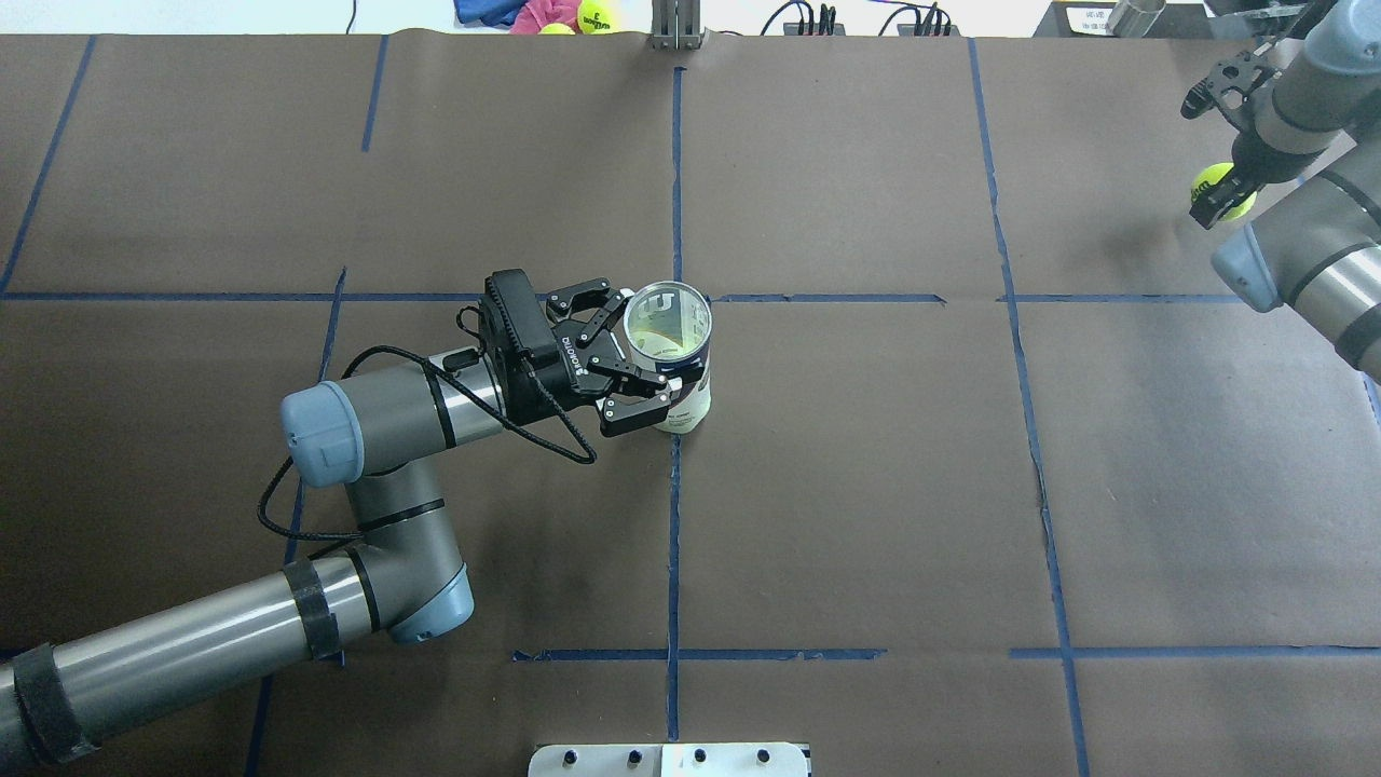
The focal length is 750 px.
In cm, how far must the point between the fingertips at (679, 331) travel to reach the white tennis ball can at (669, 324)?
5.6
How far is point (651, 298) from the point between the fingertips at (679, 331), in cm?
4.1
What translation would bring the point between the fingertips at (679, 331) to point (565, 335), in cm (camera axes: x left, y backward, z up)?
9.6, 3.8, -0.6
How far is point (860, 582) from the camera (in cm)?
78.6
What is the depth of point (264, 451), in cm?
82.4
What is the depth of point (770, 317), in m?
0.891
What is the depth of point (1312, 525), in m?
0.812
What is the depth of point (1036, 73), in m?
1.019
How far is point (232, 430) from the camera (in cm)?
83.0
